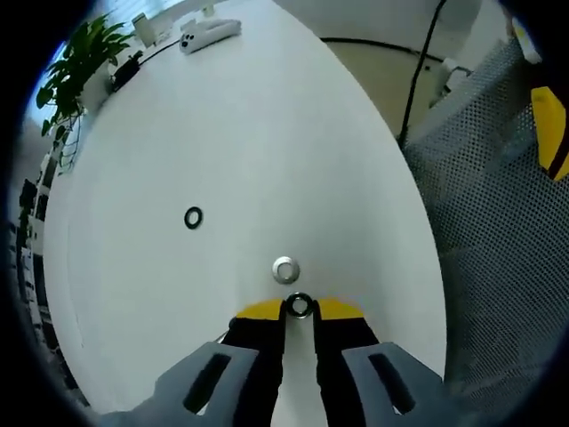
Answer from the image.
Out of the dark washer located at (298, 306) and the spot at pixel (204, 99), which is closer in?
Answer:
dark washer located at (298, 306)
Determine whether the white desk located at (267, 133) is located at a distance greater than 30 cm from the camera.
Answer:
Nope
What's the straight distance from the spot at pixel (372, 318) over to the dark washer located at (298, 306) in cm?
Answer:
5.7
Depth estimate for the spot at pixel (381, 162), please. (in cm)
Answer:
14.6
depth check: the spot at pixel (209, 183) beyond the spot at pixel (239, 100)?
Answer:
Nope
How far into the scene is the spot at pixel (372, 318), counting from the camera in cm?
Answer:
11.7
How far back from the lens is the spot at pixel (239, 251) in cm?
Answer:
13.4
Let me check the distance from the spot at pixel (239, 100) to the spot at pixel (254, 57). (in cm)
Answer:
11.0
